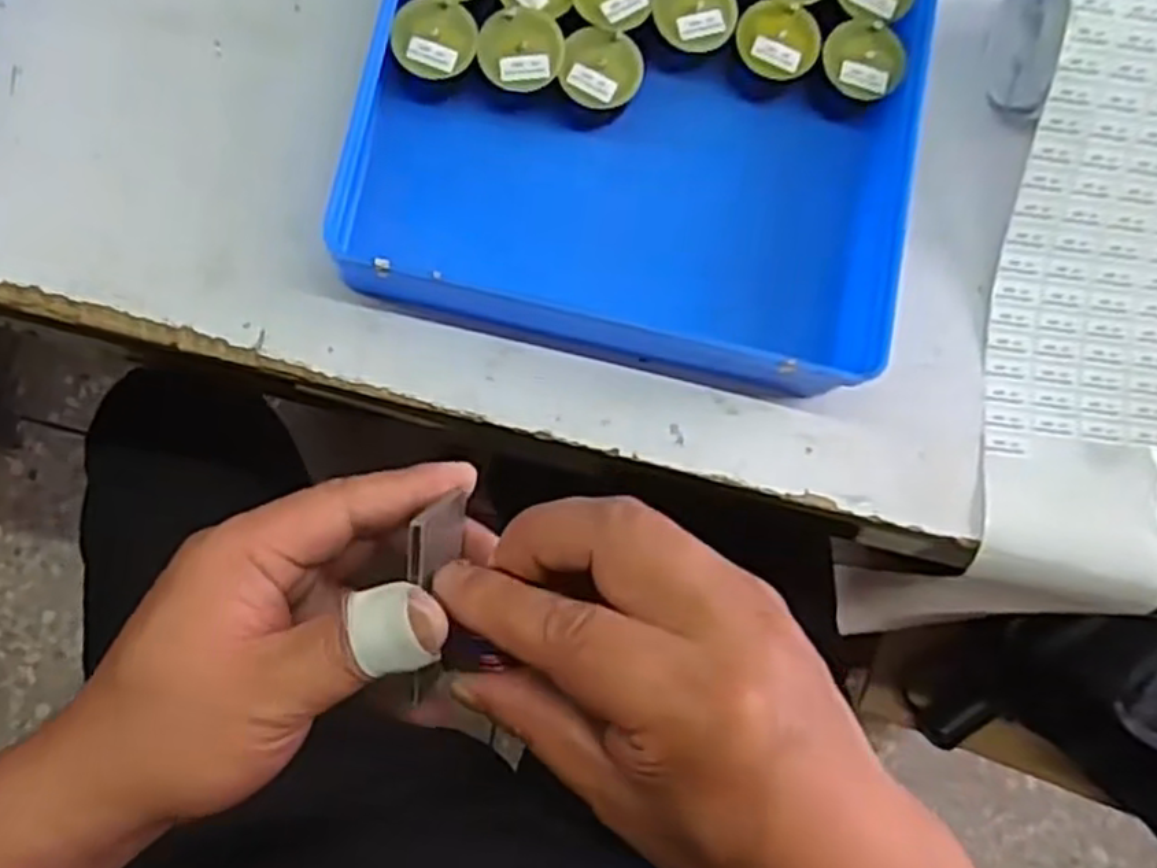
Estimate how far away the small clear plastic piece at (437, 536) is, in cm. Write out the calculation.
Edges: (440, 498), (428, 588)
Real size ≈ 2.9 cm
Apparent size = √((440 − 428)² + (588 − 498)²) = 91 px
Focal length ≈ 920 px
Depth = focal length × real size ÷ apparent size = 920 × 2.9 ÷ 91 = 29.3 cm
